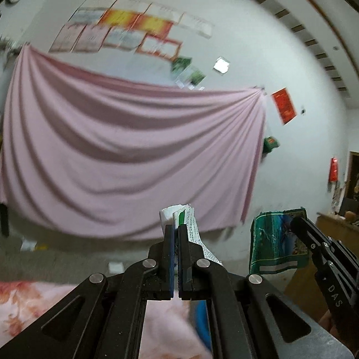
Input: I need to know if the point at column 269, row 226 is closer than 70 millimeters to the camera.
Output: Nope.
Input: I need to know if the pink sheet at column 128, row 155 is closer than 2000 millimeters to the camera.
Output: Yep.
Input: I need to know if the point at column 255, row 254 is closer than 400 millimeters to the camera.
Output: Yep.
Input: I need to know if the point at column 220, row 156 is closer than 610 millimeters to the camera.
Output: Nope.
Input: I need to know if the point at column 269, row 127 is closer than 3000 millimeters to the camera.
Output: Yep.
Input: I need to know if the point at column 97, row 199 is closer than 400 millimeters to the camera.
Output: Nope.
